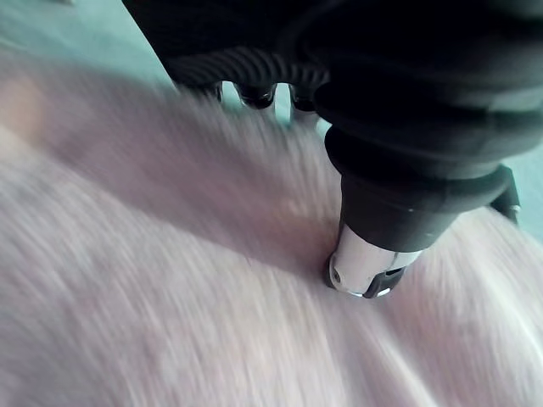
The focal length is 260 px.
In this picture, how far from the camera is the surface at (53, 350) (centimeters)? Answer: I'd say 9.7 centimeters.
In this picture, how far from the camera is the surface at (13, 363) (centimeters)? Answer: I'd say 9.2 centimeters.
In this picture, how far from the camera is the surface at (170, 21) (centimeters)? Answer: I'd say 7.2 centimeters.
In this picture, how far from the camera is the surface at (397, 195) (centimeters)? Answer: I'd say 6.2 centimeters.
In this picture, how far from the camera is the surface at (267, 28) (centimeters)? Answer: I'd say 6.1 centimeters.
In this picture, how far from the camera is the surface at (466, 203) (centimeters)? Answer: I'd say 6.0 centimeters.
